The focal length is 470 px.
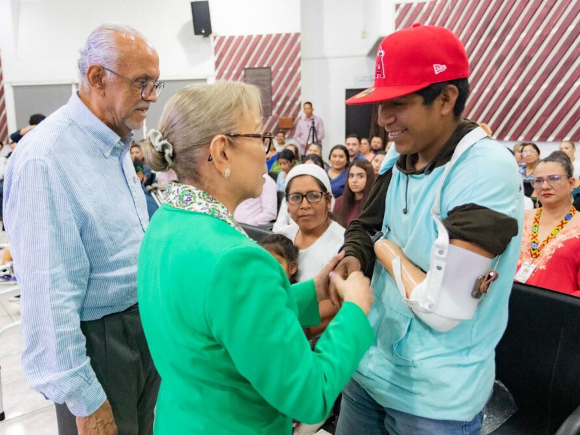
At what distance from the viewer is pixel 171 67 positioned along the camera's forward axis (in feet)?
33.5

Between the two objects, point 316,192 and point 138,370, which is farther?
point 316,192

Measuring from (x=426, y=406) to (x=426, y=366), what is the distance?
0.10m

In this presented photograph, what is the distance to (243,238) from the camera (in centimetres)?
87

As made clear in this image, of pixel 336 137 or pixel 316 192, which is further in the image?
pixel 336 137

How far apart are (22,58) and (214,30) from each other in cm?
450

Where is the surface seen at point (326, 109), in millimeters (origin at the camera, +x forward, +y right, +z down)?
(10299, 803, -2373)

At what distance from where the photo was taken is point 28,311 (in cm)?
119

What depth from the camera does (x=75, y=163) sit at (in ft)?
4.27

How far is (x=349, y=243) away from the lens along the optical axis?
4.27ft

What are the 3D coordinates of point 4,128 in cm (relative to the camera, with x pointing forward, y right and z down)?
(1089, -674, -210)

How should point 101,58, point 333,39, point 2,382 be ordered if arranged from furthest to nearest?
point 333,39, point 2,382, point 101,58

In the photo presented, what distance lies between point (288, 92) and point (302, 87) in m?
0.34

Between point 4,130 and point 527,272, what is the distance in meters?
11.7

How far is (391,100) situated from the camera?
1.08 meters

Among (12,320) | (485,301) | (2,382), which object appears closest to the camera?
(485,301)

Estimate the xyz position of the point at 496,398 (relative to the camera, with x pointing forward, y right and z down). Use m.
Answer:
(1.72, 0.75, 0.66)

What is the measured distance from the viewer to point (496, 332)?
107 centimetres

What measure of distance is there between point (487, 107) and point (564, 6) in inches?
74.3

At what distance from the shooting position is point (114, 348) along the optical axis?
4.72 ft

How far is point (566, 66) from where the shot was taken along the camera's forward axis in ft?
25.4

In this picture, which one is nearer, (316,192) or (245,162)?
(245,162)

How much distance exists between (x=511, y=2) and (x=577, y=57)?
4.96 feet
